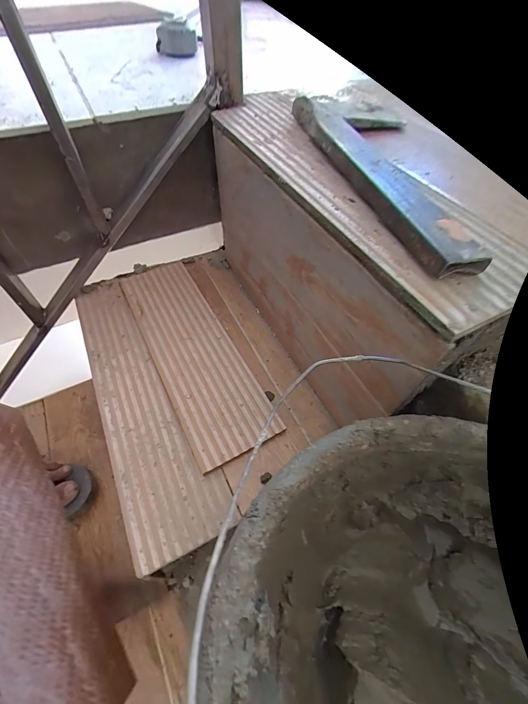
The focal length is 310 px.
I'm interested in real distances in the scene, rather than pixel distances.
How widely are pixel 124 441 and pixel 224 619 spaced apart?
0.247 metres

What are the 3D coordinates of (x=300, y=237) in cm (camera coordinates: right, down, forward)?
(3.4, -10.4, 28.0)

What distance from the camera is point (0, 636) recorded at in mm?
207

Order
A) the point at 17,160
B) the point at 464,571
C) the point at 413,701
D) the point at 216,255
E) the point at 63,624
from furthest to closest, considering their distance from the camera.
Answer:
the point at 216,255 → the point at 17,160 → the point at 63,624 → the point at 464,571 → the point at 413,701

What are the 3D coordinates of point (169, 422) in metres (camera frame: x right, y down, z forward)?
(-0.108, 0.080, 0.350)

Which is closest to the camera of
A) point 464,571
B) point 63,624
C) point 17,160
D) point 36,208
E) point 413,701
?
point 413,701

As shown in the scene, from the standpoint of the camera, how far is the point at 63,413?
1.942 feet

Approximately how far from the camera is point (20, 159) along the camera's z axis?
325mm

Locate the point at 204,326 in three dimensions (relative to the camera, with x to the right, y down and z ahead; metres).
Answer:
(-0.082, -0.035, 0.427)

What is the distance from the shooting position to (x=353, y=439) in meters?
0.176

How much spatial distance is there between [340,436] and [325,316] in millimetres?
140

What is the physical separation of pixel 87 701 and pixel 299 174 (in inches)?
18.42

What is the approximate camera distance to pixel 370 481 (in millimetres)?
206

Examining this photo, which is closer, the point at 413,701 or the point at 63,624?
the point at 413,701

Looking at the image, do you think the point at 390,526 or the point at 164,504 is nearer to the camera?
the point at 390,526

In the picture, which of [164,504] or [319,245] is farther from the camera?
[164,504]

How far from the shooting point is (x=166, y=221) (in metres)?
0.476

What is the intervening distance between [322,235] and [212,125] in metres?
0.235

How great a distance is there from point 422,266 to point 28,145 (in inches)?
15.66

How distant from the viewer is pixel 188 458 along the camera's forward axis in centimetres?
32.6

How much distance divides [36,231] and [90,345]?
6.41 inches

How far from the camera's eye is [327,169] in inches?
10.94

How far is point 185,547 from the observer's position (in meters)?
0.280
